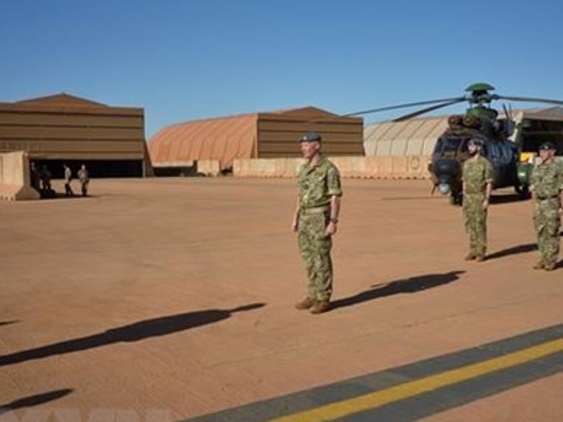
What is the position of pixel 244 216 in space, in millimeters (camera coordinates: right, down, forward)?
(-1006, 159, 17022)

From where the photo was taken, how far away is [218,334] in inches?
222

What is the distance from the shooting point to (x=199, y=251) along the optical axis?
1075 centimetres

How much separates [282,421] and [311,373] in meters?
0.86

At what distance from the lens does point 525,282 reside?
7817 mm

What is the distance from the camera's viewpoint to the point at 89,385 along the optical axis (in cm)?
441

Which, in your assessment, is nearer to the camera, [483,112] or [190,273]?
[190,273]

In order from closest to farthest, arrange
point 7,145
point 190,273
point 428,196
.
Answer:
point 190,273 < point 428,196 < point 7,145

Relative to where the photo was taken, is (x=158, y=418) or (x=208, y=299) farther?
(x=208, y=299)

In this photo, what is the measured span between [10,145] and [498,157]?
135 ft

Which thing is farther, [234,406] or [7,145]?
[7,145]

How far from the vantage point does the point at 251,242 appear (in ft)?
38.8

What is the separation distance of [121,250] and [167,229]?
3.04m

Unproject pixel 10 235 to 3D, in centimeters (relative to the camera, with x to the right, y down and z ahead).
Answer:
(-575, 52, 1337)

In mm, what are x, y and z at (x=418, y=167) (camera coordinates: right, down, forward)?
(9414, -2986, 42647)

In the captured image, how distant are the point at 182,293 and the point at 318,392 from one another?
3.48m

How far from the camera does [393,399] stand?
13.2ft

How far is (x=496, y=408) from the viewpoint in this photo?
384 centimetres

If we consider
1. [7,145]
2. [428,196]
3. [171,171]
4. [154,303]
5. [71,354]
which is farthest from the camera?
[171,171]

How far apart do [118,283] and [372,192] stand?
21328mm

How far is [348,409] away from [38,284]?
544cm

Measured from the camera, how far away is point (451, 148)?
18.0 metres

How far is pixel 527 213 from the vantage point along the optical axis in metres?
17.0
